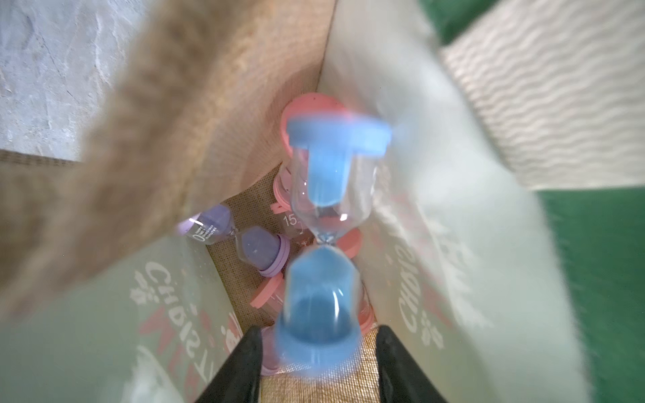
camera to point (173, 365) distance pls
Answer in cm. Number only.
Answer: 11.9
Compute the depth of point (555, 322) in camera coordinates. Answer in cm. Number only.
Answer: 6.1
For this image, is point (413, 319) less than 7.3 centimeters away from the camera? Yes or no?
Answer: no
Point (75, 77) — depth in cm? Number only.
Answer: 23.2
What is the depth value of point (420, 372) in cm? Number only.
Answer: 6.8
